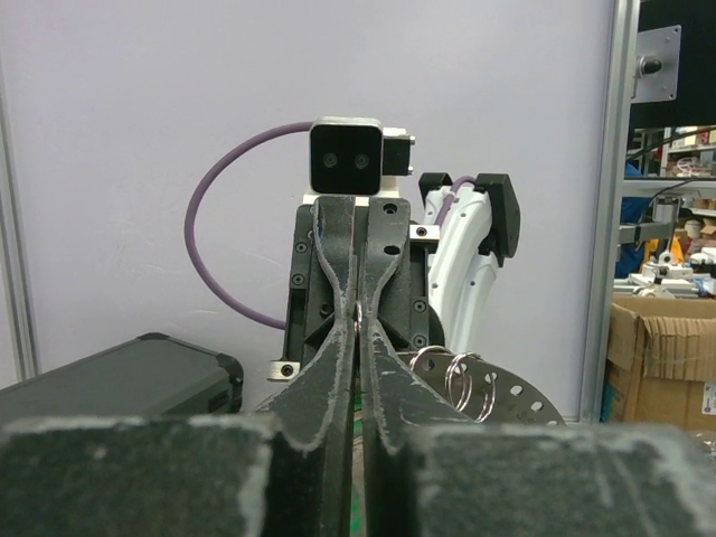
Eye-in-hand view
Find the real distance, not the image one, between the point at <90, 167> and the point at <403, 62>. Report lengths in centimetres. Number only. Answer: 56.8
How long would a straight line from the point at <660, 71> to the point at <235, 195> be in centimetres? Number only. Answer: 74.1
how much deeper in the frame is the point at <235, 195> than the point at <149, 397>
Report lengths in centimetres. Number only. Answer: 14.6
Depth estimate for the point at <337, 168>, please. Report lengths in centimetres. Number only. Answer: 27.0
Give the depth of the point at <660, 71> relative to the camera. Report lengths in centimetres. Number only. Answer: 79.3
Find the depth of the point at <35, 312>. Report lengths in centimetres. Number only. Answer: 91.8
Less than 100 centimeters from the camera: is that where the point at <403, 62> is? Answer: yes
What is the distance between the camera and the point at <90, 167> in centimetres? Number only. Answer: 84.9
